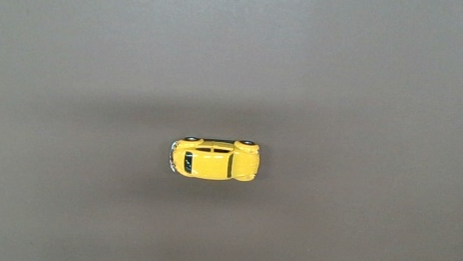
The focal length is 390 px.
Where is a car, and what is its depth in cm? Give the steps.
Location: (213, 159)
Edge pixels: (169, 156), (258, 161)
Size in the image = √((258 - 169)² + (161 - 156)²) = 89 px
Physical size ≈ 10.7 cm
Distance = focal length · physical size / size in the image = 390 · 10.7 / 89 = 46.9 cm
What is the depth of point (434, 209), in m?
0.507
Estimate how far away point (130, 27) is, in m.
0.446
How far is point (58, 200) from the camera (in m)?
0.506
